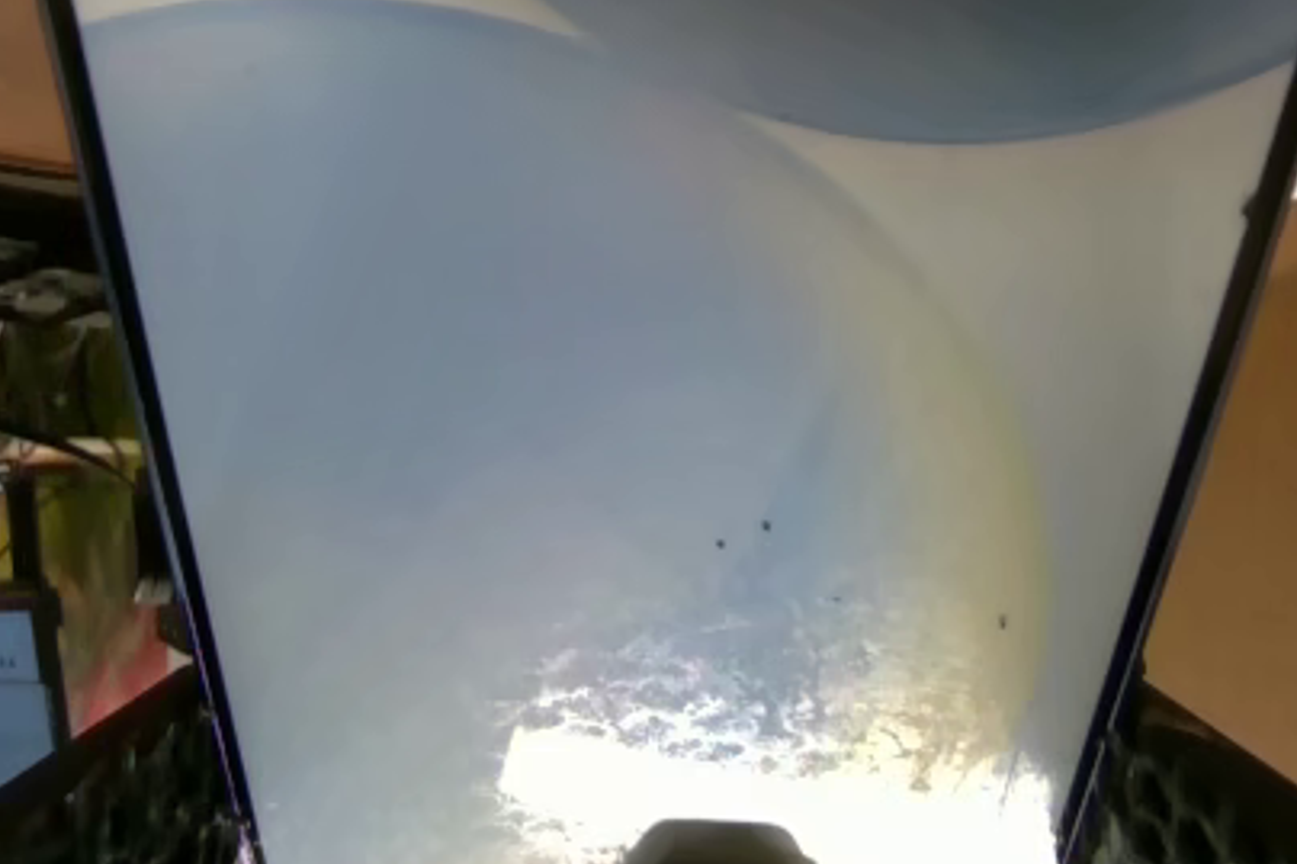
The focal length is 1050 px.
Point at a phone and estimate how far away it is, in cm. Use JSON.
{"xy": [691, 123], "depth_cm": 6.4}
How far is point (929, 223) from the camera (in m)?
0.066
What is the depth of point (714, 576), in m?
0.079
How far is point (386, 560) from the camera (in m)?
0.078
